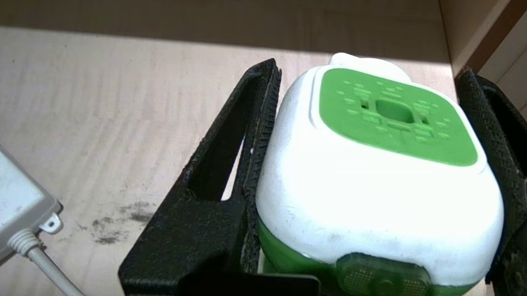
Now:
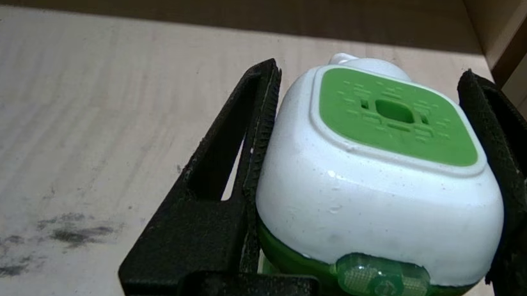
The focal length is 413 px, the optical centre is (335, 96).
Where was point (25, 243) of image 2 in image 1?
[114, 222]
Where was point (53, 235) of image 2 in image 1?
[131, 217]
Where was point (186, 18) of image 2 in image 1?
[207, 37]
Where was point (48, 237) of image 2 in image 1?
[128, 218]
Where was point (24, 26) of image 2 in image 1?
[84, 50]
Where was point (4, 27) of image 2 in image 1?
[70, 52]
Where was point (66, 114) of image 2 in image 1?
[127, 126]
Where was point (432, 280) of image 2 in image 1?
on the gripper
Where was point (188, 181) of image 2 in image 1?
on the gripper
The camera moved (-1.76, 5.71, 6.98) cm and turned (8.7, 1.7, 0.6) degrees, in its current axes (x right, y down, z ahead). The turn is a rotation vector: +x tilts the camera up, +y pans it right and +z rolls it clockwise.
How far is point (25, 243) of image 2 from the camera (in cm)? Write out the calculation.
Match in image 1: (114, 222)
Lens distortion: small
Without the rotation = (114, 222) rotated by (-8.7, -1.7, -0.6) degrees = (85, 300)
Parallax in x = 85 − 25 = 60 px
Pixels from centre = 85 − 335 = -250 px
Depth = (focal length × move right − pixels from centre × move ahead) ÷ parallax = (413 × (-1.76) − (-250) × 6.98) ÷ 60 = (-726.88 − (-1745)) ÷ 60 = 1018.12 ÷ 60 = 17.0 cm
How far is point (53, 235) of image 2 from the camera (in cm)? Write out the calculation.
Match in image 1: (131, 217)
Lens distortion: small
Without the rotation = (131, 217) rotated by (-8.7, -1.7, -0.6) degrees = (104, 294)
Parallax in y = 294 − 235 = 59 px
Pixels from centre = 294 − 96 = 198 px
Depth = (focal length × move down − pixels from centre × move ahead) ÷ parallax = (413 × 5.71 − 198 × 6.98) ÷ 59 = (2358.23 − 1382.04) ÷ 59 = 976.19 ÷ 59 = 16.5 cm
